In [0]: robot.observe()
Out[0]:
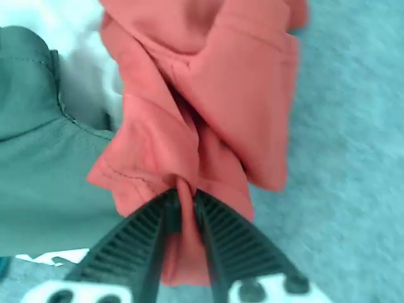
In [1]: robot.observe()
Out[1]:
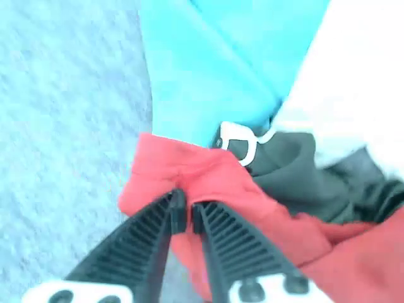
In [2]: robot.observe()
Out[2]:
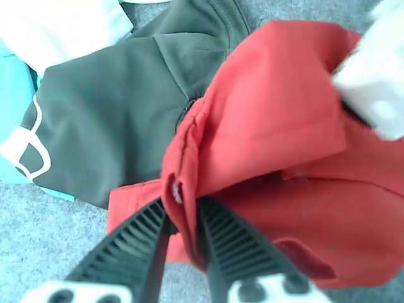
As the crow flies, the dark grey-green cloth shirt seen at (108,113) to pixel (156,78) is four centimetres.
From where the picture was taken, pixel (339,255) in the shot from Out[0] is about twenty-four centimetres away.
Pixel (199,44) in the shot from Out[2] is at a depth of eighteen centimetres.
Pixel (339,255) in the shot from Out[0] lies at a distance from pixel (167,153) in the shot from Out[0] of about nineteen centimetres.
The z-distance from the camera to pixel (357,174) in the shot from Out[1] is twenty-three centimetres.
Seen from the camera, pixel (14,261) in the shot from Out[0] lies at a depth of twenty-two centimetres.
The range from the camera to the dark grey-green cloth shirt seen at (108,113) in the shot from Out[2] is sixteen centimetres.
